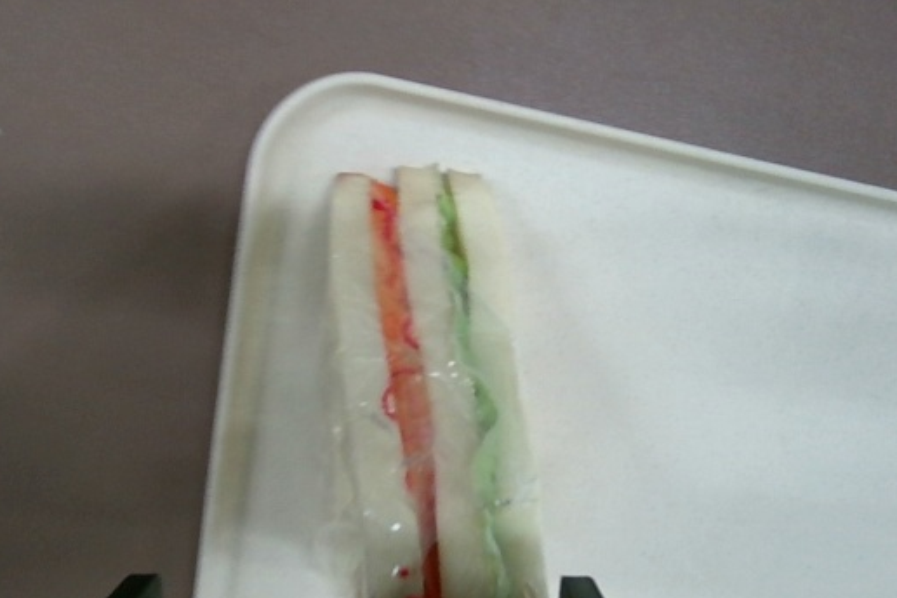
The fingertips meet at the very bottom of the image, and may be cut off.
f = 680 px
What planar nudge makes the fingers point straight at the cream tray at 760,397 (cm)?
Shift it 13.9 cm right and 2.8 cm up.
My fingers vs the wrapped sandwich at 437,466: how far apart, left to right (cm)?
Around 1.6 cm right.
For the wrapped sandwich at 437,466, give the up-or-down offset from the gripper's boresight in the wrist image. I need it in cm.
Estimate: 3.4 cm up.
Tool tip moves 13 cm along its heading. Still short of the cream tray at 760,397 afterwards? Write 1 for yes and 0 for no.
0
